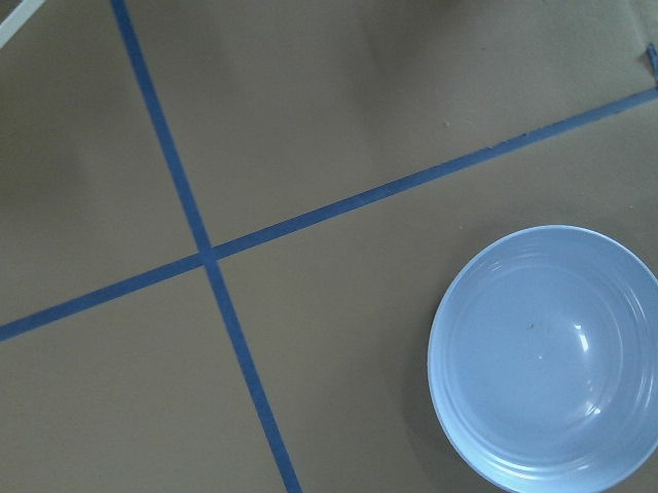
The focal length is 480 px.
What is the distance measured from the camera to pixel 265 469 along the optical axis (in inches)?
13.68

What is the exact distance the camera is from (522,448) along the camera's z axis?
14.31 inches

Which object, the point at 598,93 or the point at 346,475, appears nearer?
the point at 346,475

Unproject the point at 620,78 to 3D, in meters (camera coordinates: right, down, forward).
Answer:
(0.245, -0.143, 0.399)

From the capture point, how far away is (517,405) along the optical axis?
1.209 ft

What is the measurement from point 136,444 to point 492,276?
0.29m

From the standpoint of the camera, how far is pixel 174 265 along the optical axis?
1.139ft

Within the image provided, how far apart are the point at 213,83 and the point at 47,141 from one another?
12.5cm

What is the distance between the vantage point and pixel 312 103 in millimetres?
366

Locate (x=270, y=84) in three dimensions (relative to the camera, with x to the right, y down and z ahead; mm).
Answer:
(-44, -125, 363)

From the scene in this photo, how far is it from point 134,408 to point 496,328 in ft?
0.90

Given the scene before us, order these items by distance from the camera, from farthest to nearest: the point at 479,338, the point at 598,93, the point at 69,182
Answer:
1. the point at 598,93
2. the point at 479,338
3. the point at 69,182

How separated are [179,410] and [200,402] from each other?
0.052ft

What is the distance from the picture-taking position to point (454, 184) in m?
0.38

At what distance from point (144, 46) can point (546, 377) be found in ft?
1.30

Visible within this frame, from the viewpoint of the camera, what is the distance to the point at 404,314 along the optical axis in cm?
36.7

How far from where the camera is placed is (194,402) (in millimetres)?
344

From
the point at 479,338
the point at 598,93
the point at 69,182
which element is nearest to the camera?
the point at 69,182

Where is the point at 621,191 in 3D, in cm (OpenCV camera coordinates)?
(24.2, -4.7, 39.3)

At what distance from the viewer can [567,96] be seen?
39.2 centimetres

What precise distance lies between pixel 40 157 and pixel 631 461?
48.9 cm

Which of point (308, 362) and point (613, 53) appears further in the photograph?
point (613, 53)
